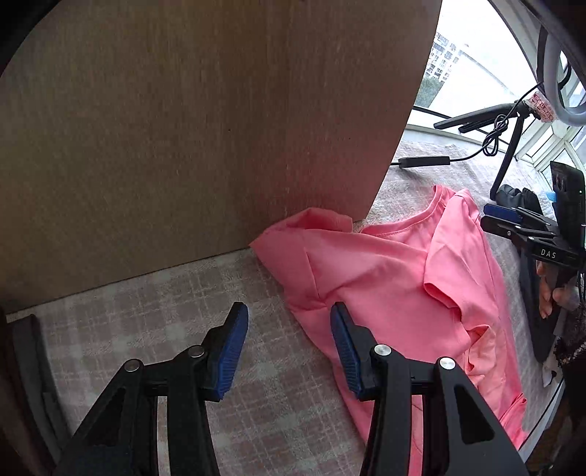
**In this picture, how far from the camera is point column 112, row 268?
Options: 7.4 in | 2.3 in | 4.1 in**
4.1 in

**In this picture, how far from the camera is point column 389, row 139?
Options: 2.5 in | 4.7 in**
4.7 in

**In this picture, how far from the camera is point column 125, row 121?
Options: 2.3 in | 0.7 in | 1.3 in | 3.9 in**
2.3 in

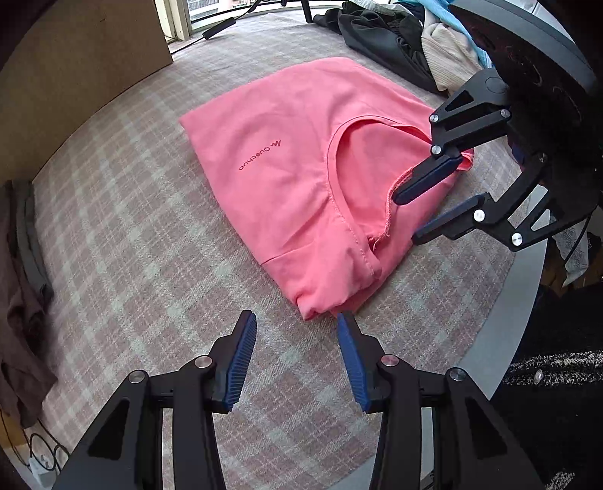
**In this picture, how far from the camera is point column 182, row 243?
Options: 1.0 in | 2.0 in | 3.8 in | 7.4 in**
7.4 in

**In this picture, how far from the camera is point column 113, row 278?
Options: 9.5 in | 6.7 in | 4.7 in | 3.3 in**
6.7 in

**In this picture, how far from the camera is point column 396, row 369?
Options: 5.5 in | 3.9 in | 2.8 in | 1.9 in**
2.8 in

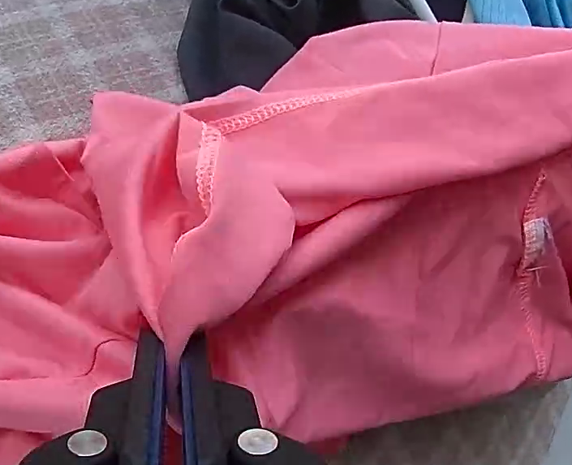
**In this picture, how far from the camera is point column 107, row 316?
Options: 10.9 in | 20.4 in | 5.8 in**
5.8 in

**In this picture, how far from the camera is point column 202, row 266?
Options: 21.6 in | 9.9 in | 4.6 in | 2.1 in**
4.6 in

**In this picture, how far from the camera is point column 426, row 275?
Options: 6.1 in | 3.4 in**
6.1 in

